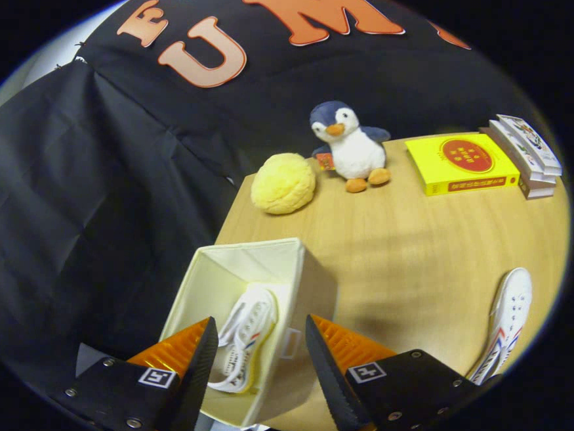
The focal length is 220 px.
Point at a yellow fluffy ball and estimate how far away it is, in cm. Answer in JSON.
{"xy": [283, 182], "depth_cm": 43.5}
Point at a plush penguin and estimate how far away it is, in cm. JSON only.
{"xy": [351, 148], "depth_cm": 37.2}
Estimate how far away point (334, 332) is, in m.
0.11
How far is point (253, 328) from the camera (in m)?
0.32
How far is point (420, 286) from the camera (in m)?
0.24
